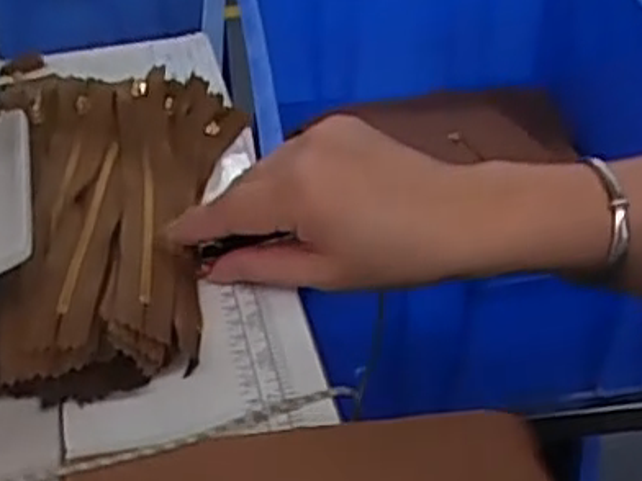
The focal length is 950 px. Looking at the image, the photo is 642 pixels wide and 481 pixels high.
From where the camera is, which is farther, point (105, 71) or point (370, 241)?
point (105, 71)

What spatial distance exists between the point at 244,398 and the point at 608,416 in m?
0.43

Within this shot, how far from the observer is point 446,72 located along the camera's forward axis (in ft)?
3.38

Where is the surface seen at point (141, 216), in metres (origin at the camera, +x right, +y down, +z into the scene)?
(-0.085, -0.011, 0.455)

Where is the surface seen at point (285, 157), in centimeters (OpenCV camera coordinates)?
(-1.5, -3.5, 40.8)

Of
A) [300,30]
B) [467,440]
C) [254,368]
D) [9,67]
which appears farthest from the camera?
[300,30]

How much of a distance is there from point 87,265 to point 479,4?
65.9cm

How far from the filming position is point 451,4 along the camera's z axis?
0.97 meters

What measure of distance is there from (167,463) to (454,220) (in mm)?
164

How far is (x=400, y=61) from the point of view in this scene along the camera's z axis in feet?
3.32

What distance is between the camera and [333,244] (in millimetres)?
413

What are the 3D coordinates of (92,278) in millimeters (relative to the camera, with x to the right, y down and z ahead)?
(-101, 17, 424)

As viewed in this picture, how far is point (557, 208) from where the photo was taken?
0.43 m

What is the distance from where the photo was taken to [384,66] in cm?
101.1

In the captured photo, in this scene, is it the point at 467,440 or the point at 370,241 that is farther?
the point at 370,241

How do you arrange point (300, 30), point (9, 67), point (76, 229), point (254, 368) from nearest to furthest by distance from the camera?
point (254, 368) < point (76, 229) < point (9, 67) < point (300, 30)

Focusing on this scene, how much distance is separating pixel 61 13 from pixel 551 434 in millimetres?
669

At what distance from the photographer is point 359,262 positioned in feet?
1.37

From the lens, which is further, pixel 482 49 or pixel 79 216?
pixel 482 49

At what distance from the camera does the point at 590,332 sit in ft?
2.19

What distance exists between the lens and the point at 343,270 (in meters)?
0.42

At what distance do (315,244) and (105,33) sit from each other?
72.6 cm
